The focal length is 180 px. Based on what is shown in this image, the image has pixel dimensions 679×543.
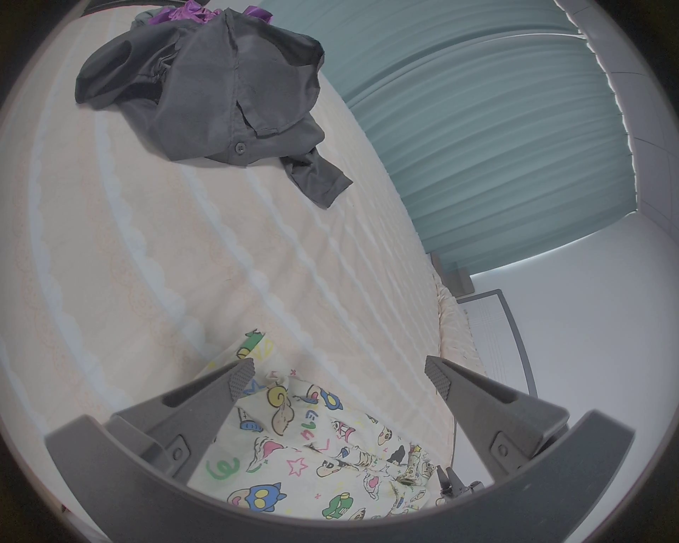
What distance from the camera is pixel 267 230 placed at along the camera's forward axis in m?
0.203

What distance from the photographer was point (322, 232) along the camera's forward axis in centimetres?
28.6

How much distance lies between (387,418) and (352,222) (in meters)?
0.395

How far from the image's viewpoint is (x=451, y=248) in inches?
56.91

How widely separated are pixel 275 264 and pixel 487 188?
157.9 centimetres

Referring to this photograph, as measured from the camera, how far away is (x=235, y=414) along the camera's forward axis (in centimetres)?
9.7

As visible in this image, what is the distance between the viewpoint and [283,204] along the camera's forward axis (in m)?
0.237

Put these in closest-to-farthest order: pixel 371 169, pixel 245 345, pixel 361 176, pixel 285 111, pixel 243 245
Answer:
pixel 245 345
pixel 243 245
pixel 285 111
pixel 361 176
pixel 371 169

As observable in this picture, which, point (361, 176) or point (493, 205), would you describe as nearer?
point (361, 176)

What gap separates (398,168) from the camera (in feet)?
3.992

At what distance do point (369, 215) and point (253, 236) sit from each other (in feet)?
1.208

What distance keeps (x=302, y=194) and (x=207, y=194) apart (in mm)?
153

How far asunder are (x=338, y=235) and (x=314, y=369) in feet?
0.717

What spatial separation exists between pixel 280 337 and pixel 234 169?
0.201 m

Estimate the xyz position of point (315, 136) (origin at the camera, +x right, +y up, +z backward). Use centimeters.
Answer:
(-4.0, 23.0, -26.9)

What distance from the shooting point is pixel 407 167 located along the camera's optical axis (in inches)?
46.81

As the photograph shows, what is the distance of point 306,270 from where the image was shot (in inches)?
9.20

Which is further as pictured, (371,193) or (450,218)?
(450,218)

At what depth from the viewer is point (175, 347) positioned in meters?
0.101

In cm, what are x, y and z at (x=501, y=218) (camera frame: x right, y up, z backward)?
(129.3, 42.4, -112.8)

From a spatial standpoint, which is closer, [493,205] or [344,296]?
[344,296]

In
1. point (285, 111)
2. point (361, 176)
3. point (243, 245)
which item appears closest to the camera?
point (243, 245)

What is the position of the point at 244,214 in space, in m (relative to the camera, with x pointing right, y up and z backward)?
(-0.103, 0.063, -0.184)
